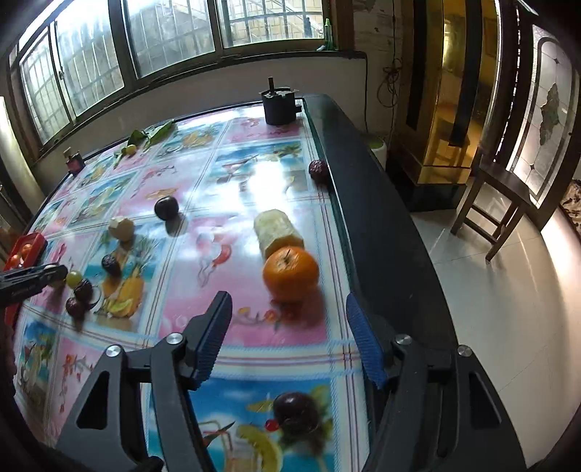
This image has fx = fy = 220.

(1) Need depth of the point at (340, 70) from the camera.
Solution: roughly 0.934 metres
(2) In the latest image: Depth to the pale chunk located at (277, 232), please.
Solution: roughly 0.159 metres
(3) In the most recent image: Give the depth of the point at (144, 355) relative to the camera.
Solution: roughly 0.065 metres
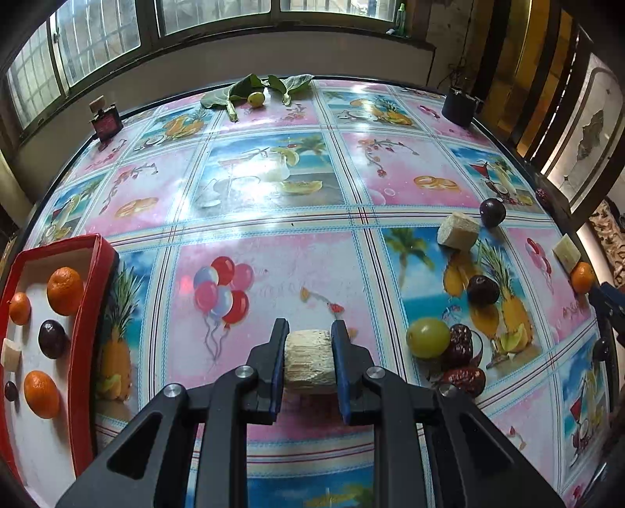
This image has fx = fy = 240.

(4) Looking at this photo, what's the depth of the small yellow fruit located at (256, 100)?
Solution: roughly 0.280 metres
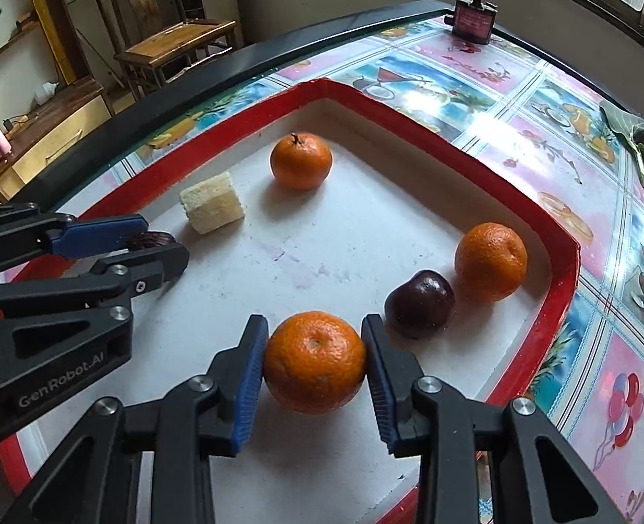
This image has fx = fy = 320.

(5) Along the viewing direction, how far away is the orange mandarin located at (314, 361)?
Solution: roughly 0.094 metres
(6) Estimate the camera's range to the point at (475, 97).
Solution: roughly 0.248 metres
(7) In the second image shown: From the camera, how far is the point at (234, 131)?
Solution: roughly 0.250 metres
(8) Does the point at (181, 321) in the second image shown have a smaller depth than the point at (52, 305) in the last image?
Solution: nope
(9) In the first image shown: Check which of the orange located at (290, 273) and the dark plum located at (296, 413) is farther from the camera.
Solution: the orange
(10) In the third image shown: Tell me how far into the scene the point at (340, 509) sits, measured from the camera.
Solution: roughly 0.104 metres
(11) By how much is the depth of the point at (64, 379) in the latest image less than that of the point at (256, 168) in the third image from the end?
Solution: 0.209 metres
